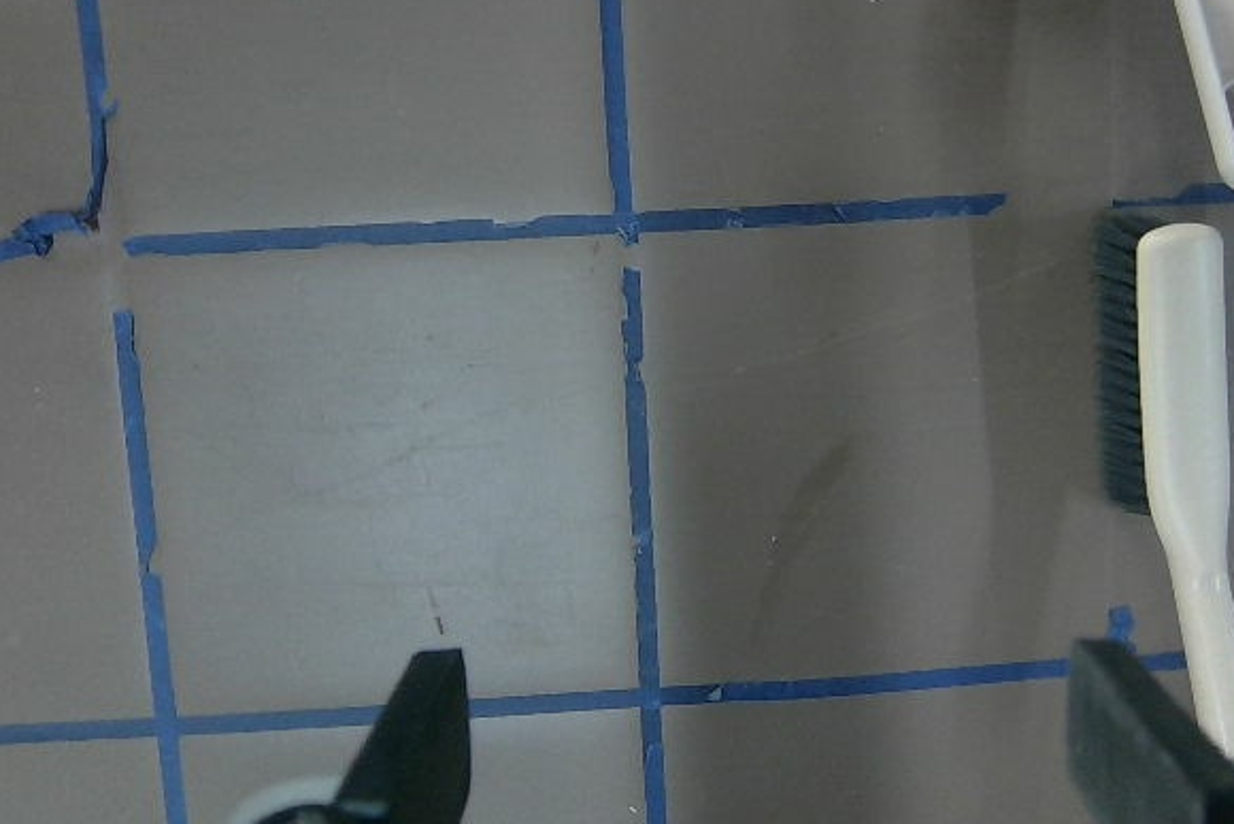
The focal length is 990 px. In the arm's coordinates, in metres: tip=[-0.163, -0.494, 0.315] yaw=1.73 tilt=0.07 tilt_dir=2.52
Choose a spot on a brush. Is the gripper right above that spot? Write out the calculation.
Brush: at (1162, 324)
Going straight down, the gripper lands at: (683, 392)
Error right in the picture ≈ 0.208 m
Error up in the picture ≈ 0.033 m
Picture right, in the arm's axes = (cos(yaw), sin(yaw)) = (cos(1.73), sin(1.73)) = (-0.159, 0.987)
Picture up, in the arm's axes = (-sin(yaw), cos(yaw)) = (-0.987, -0.159)
Move = error right · picture right + error up · picture up = 0.208 · (-0.159, 0.987) + 0.033 · (-0.987, -0.159) = (-0.066, 0.200) m
Goal = tip + move = (-0.163, -0.494) + (-0.066, 0.200) = (-0.229, -0.294) m
Length of the move = √((-0.066)² + 0.200²) = 0.211 m
Lined up (within 0.02 m)? 0.211 ≥ 0.02, so no
